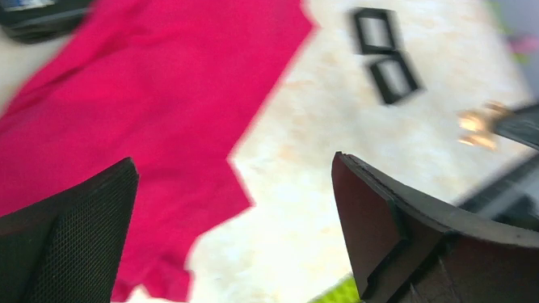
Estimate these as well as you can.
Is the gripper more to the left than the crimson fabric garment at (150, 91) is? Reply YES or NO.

NO

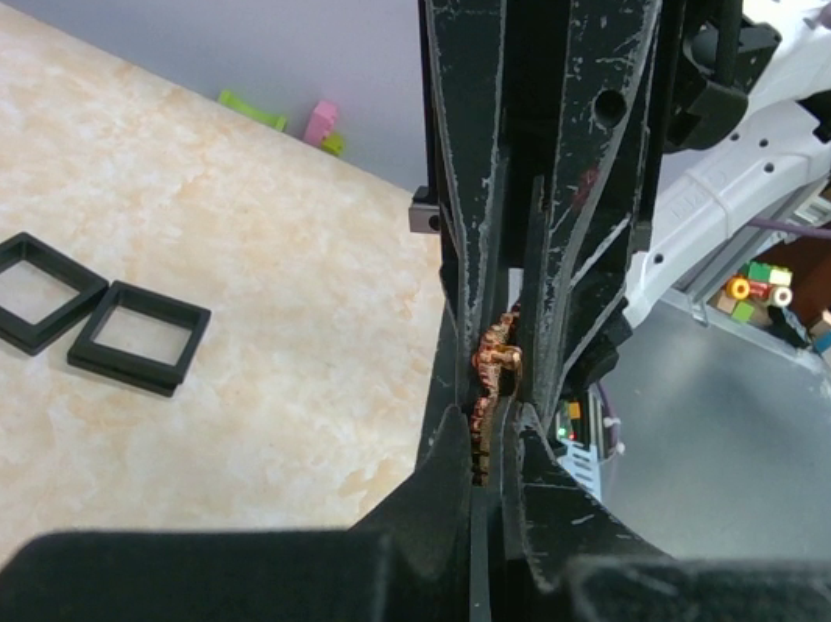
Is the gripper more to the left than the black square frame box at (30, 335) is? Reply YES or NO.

NO

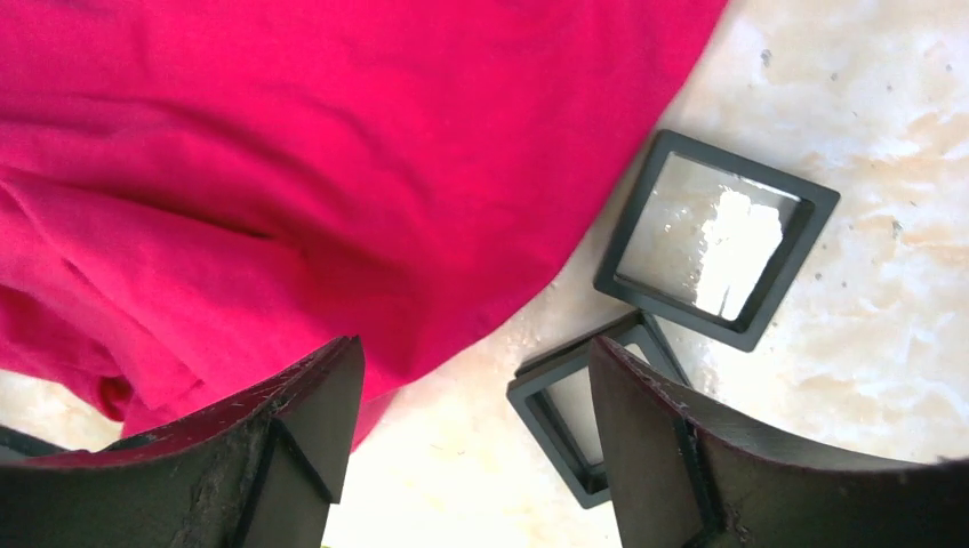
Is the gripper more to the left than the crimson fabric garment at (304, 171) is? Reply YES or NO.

NO

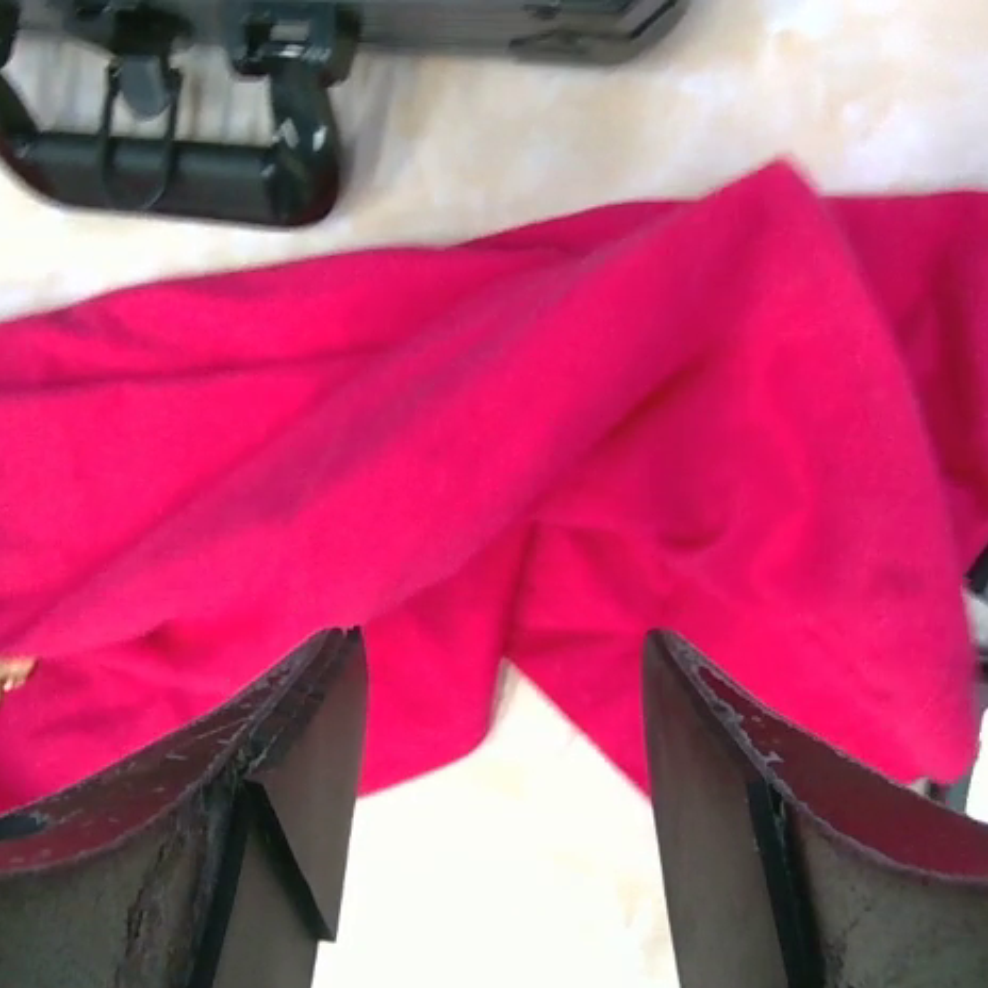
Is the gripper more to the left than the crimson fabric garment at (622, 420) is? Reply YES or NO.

YES

